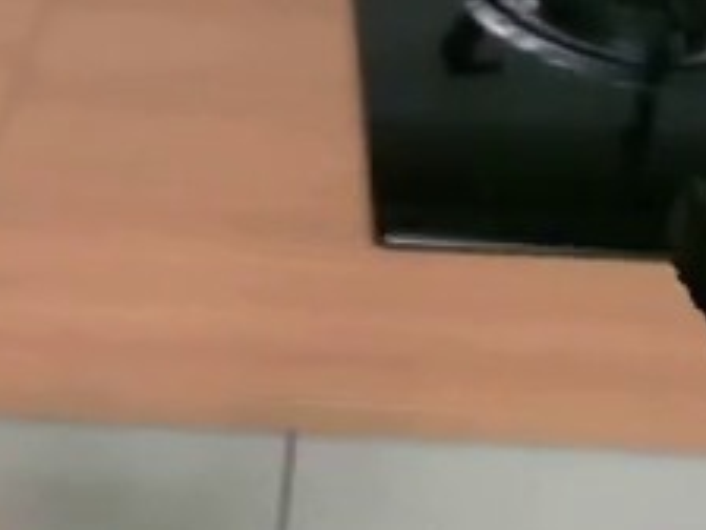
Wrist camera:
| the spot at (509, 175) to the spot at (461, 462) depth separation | 83 millimeters |
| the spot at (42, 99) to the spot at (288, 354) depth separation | 101 millimeters |
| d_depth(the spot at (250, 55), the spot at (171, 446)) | 159 millimeters |
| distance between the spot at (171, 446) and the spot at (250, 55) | 255 millimeters |
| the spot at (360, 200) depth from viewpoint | 516 millimeters |
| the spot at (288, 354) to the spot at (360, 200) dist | 105 millimeters |
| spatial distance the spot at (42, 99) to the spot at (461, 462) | 292 millimeters |
